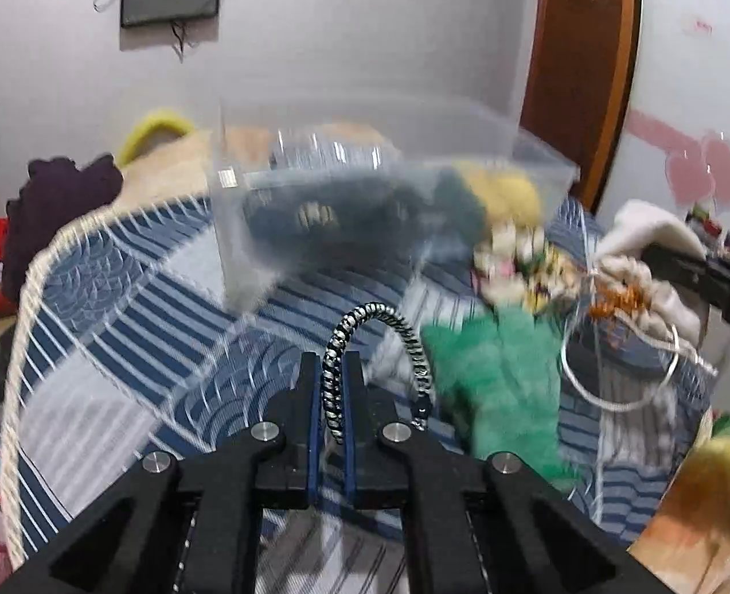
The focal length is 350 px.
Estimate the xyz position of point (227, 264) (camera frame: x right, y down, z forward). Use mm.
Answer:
(-73, -17, 178)

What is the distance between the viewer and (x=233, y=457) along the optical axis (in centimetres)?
6.9

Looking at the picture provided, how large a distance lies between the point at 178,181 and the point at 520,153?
53.5cm

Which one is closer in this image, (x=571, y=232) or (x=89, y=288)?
(x=89, y=288)

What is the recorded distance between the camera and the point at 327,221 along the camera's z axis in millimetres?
183

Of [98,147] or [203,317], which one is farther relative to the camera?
[98,147]

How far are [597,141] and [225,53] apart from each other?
74.98 inches

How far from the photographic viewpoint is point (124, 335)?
0.160 meters

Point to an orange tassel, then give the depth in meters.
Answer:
[619, 305], 0.148 meters

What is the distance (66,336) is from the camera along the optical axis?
0.488ft

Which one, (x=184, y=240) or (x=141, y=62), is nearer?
(x=184, y=240)

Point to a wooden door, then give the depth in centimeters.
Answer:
(578, 53), 137.9 centimeters

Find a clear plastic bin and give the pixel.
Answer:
(383,190)

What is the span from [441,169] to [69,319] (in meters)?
0.235

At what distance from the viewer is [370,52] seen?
1372 mm

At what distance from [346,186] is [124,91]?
1.438 m

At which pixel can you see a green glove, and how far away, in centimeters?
(498,380), 14.9 centimeters

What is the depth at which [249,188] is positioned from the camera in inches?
5.89

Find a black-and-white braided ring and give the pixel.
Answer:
(381, 313)

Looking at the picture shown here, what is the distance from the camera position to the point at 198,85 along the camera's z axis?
112.6 centimetres

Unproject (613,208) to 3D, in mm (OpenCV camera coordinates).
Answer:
(981, -323, 1099)

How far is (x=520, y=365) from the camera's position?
15.8cm

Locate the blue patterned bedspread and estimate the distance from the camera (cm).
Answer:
(148, 317), 17.1 cm
